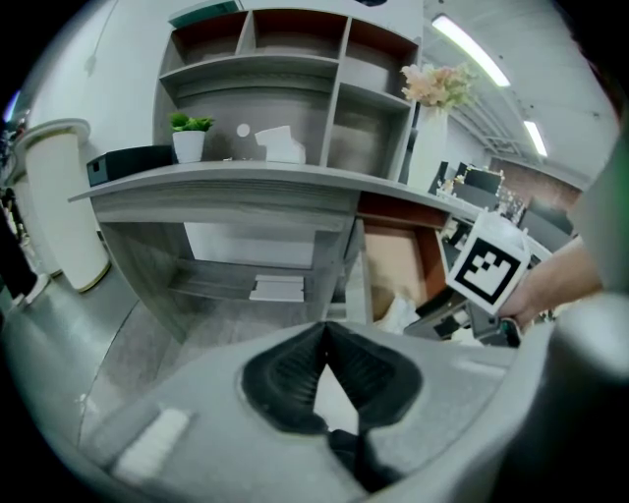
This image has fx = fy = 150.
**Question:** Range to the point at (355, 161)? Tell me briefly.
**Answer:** The depth is 514 millimeters.

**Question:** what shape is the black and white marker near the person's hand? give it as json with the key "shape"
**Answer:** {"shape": "square"}

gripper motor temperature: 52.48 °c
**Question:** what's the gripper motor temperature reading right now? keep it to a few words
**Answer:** 52.48 °c

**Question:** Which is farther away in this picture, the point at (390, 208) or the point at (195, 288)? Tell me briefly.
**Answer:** the point at (195, 288)

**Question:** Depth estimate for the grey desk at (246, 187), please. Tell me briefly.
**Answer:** Estimated at 180 millimeters.

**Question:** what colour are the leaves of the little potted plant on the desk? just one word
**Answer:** green

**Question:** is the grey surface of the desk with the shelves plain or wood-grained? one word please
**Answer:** wood-grained

